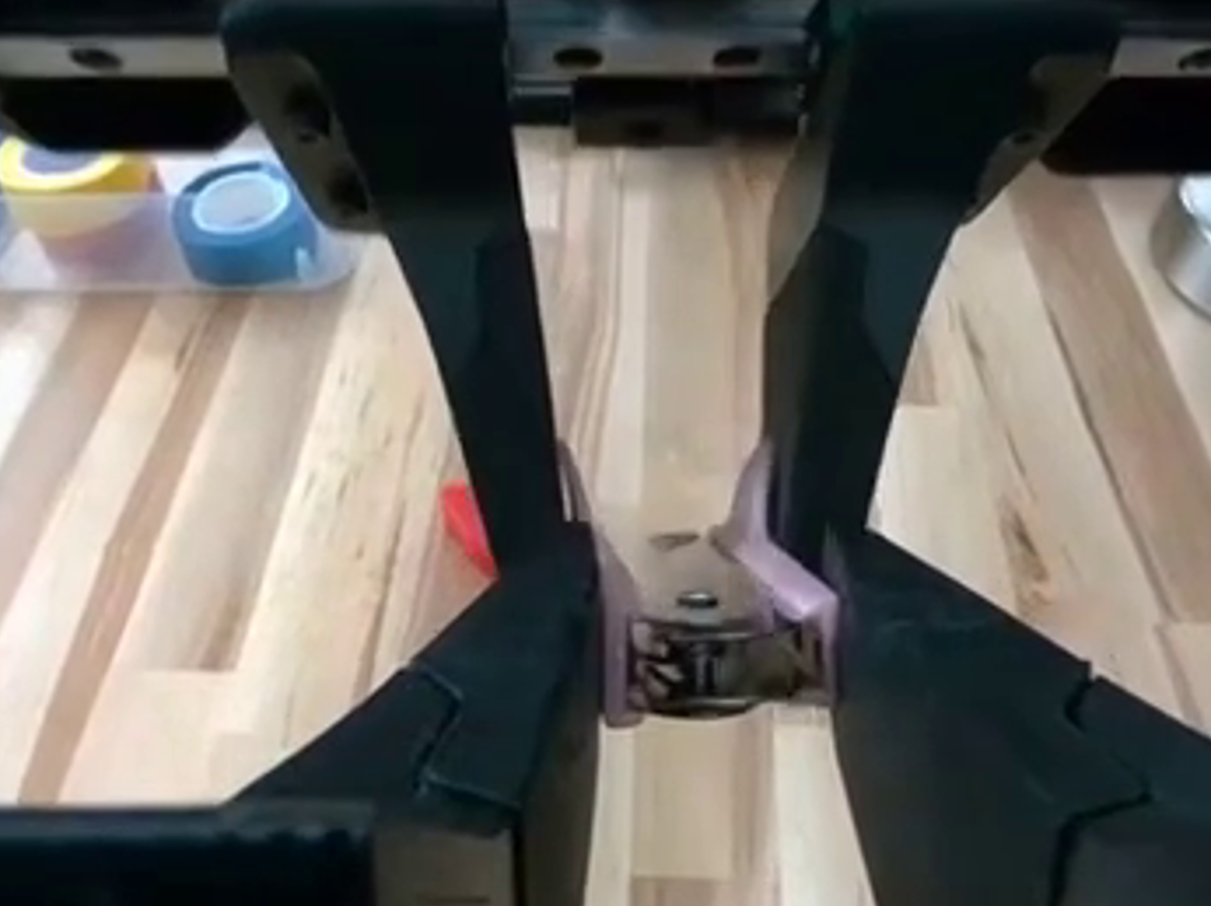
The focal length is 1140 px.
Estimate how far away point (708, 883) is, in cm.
33.2
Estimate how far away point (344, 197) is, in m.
0.148
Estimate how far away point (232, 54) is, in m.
0.116
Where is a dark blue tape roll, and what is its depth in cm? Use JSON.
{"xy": [243, 222], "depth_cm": 50.5}
